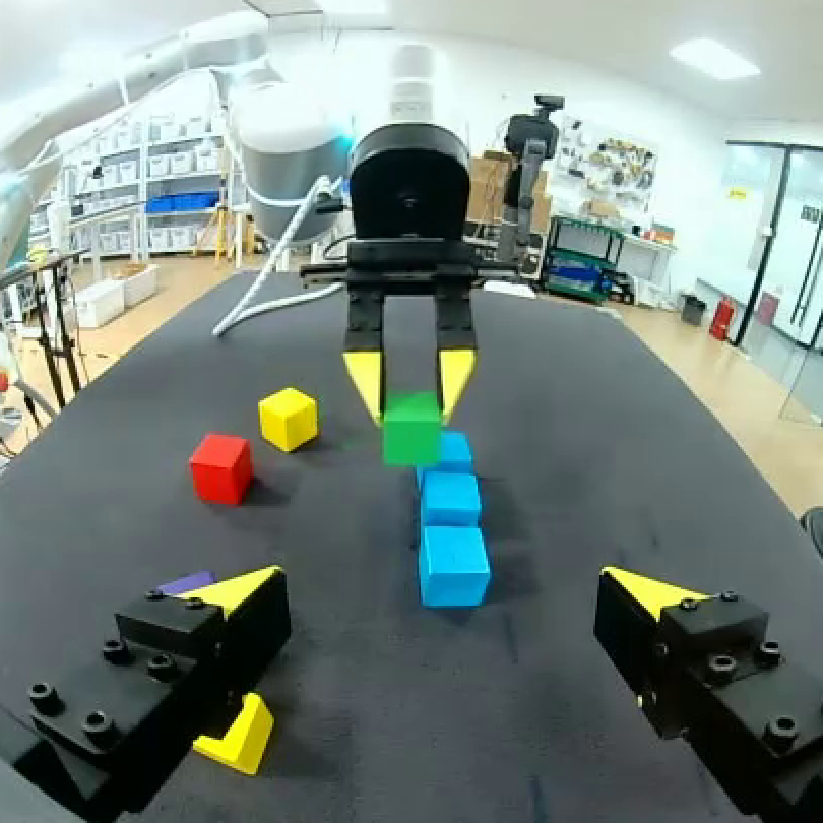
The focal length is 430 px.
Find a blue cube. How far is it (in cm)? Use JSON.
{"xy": [452, 555], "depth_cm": 19.7}
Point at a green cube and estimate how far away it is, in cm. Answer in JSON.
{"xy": [411, 419], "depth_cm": 21.6}
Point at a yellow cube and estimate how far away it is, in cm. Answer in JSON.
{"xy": [289, 413], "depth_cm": 27.3}
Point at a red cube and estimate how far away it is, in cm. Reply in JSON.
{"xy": [222, 460], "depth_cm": 22.2}
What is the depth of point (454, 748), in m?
0.14
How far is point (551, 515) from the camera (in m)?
0.28
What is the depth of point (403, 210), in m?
0.22
